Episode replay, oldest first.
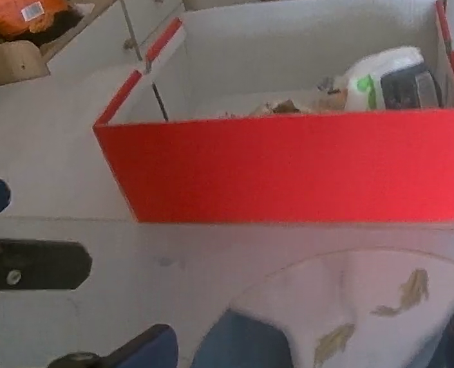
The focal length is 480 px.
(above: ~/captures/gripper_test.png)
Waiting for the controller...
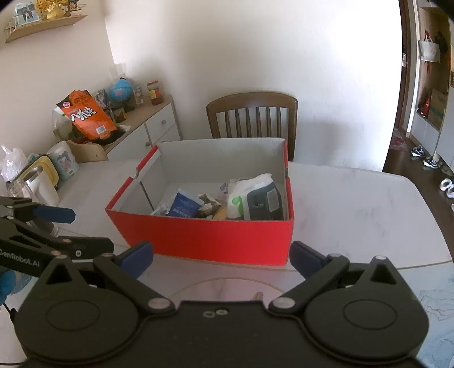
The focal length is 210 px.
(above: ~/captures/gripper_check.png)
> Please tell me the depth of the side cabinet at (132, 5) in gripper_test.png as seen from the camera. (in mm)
1026
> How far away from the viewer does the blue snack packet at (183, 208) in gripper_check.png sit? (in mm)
346
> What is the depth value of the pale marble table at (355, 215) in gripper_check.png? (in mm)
354
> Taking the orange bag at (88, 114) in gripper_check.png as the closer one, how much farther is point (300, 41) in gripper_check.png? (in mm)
142
